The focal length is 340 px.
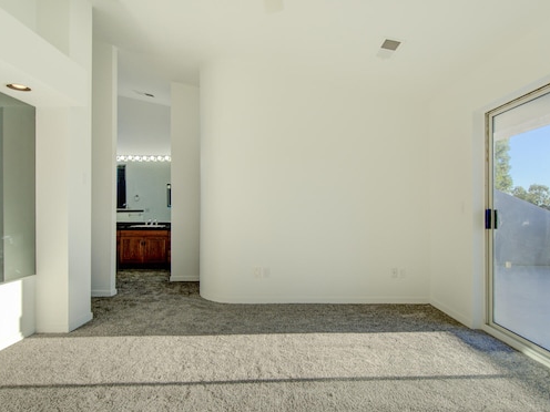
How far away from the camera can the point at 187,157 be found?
18.6 feet

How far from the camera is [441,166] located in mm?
4107

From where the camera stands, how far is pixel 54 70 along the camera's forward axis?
283 centimetres

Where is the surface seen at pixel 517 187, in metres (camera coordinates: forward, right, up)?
(3.10, 2.16, 0.16)

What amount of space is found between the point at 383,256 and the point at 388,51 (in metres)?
2.41

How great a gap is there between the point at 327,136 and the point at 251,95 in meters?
1.11

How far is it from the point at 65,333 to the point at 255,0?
353 cm

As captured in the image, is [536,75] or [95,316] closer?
[536,75]

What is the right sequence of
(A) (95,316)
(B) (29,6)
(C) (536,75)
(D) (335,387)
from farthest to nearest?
1. (A) (95,316)
2. (B) (29,6)
3. (C) (536,75)
4. (D) (335,387)

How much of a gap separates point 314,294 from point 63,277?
2.80 metres

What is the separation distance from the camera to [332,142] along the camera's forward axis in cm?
446

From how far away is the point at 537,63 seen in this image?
8.66ft

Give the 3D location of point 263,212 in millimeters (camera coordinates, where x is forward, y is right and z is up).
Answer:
(4393, -149, -80)

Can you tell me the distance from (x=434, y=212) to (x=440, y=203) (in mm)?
206

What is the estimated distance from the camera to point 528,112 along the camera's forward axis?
3.00m

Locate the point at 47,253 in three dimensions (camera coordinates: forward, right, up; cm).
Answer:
(324, -216, -45)

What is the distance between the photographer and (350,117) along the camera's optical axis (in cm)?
447

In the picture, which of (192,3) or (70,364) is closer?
(70,364)

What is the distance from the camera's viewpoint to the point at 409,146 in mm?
4468

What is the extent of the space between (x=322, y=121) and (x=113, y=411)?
146 inches

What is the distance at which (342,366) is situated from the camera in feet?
8.38

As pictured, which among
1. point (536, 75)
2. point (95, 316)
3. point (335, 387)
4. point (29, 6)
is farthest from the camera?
point (95, 316)

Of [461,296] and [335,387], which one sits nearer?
[335,387]
